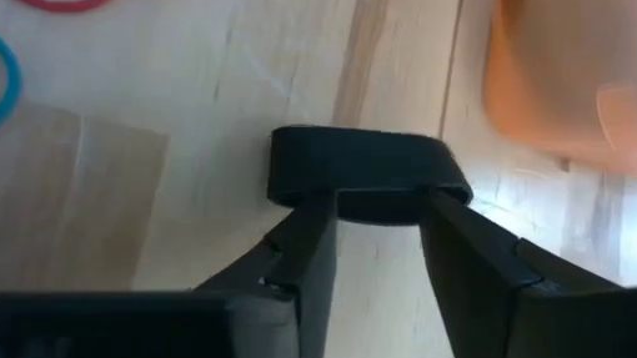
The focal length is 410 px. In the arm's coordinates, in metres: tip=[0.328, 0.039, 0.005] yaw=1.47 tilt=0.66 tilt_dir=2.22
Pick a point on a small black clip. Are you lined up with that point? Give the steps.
Small black clip: pixel (364, 172)
Spot straight below the gripper: (388, 208)
Error right in the image: about -0.007 m
Error up in the image: about 0.010 m
Image right, in the arm's axes = (cos(yaw), sin(yaw)) = (cos(1.47), sin(1.47)) = (0.101, 0.995)
Image up, in the arm's axes = (-sin(yaw), cos(yaw)) = (-0.995, 0.101)
Move = error right * image right + error up * image up = -0.007 * (0.101, 0.995) + 0.010 * (-0.995, 0.101) = (-0.011, -0.006) m
Target = tip + move = (0.328, 0.039) + (-0.011, -0.006) = (0.317, 0.033) m
Distance to move = sqrt((-0.011)^2 + (-0.006)^2) = 0.013 m
Lined up (within 0.02 m)? 0.013 < 0.02, so yes
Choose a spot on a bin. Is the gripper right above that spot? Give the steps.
Bin: pixel (601, 43)
Spot straight below the gripper: (388, 208)
Error right in the image: about 0.061 m
Error up in the image: about 0.049 m
Image right, in the arm's axes = (cos(yaw), sin(yaw)) = (cos(1.47), sin(1.47)) = (0.101, 0.995)
Image up, in the arm's axes = (-sin(yaw), cos(yaw)) = (-0.995, 0.101)
Move = error right * image right + error up * image up = 0.061 * (0.101, 0.995) + 0.049 * (-0.995, 0.101) = (-0.043, 0.066) m
Target = tip + move = (0.328, 0.039) + (-0.043, 0.066) = (0.285, 0.105) m
Distance to move = sqrt((-0.043)^2 + 0.066^2) = 0.079 m
Lined up (within 0.02 m)? 0.079 >= 0.02, so no
